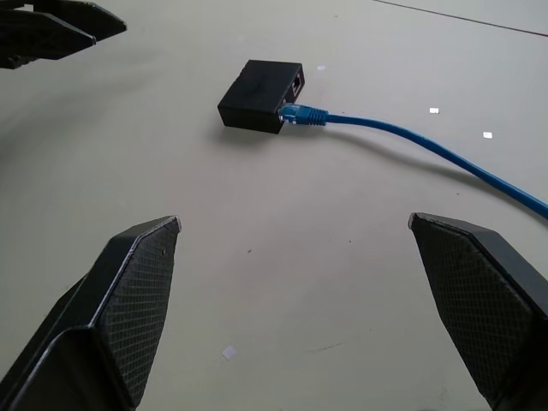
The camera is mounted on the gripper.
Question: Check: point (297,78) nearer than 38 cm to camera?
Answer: Yes

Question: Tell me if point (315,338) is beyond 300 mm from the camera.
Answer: No

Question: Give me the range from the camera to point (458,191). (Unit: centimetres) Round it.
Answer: 17 cm from the camera.

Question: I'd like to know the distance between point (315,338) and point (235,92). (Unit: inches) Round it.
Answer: Somewhere around 7 in.

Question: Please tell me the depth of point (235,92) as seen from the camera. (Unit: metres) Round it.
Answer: Close to 0.23 m.

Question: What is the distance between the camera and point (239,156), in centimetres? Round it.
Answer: Depth: 22 cm.

